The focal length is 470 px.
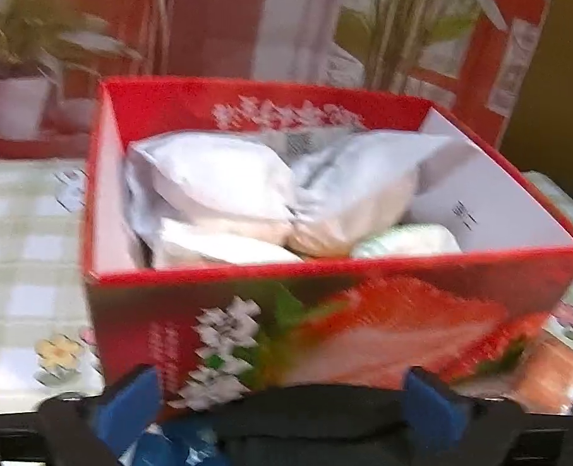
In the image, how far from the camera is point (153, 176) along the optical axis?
30.9 centimetres

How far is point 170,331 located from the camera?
200 mm

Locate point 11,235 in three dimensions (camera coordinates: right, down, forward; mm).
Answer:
(-246, 0, 369)

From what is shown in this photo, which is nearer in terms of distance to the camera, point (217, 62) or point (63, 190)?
point (63, 190)

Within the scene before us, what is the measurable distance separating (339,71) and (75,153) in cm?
37.4

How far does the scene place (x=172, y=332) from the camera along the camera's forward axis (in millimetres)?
201

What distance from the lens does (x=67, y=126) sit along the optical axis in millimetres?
573

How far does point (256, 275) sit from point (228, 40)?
441 mm

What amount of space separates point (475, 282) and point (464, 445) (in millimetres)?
188

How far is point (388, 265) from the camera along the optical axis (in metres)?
0.218

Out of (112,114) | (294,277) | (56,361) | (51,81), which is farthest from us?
(51,81)

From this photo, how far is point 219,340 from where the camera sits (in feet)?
0.702

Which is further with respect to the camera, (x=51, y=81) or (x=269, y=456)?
(x=51, y=81)

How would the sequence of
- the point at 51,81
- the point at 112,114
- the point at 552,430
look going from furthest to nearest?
1. the point at 51,81
2. the point at 112,114
3. the point at 552,430

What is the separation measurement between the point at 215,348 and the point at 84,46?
47.8 centimetres

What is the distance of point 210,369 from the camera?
22.6cm

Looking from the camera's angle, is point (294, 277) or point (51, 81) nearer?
point (294, 277)

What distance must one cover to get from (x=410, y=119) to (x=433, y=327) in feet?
0.815

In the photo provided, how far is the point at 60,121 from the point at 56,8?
6.11 inches

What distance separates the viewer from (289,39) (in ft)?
1.832

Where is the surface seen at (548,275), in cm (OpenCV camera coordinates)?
(16.9, 2.6, 26.8)

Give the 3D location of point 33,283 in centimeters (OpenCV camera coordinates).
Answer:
(-20.0, 3.8, 33.0)

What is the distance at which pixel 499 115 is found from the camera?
657 millimetres
